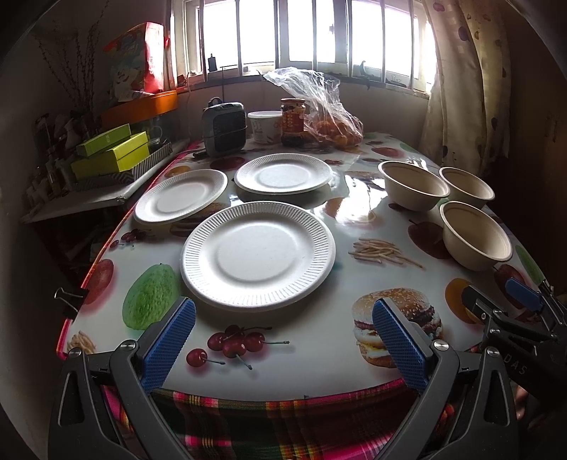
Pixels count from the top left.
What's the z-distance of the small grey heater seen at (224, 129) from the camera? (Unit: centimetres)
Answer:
The small grey heater seen at (224, 129) sits about 46.2 centimetres away.
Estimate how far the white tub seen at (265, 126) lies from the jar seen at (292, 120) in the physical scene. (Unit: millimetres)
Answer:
Close to 84 millimetres.
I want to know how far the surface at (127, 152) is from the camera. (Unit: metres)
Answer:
0.447 metres, roughly.
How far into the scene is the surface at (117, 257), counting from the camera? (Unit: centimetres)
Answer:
Roughly 24.3 centimetres from the viewpoint.
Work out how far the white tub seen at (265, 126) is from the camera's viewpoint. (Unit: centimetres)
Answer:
About 54.4 centimetres from the camera.
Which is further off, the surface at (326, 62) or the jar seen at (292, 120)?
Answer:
The surface at (326, 62) is deeper.
